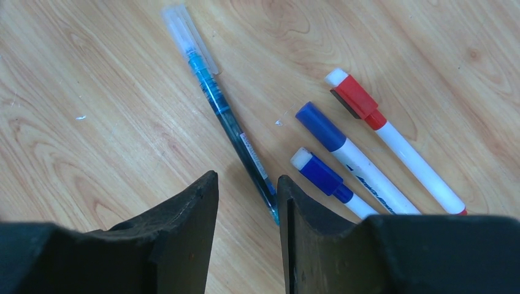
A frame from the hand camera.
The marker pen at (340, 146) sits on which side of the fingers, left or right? Right
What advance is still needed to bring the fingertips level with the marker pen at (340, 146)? Around 11 mm
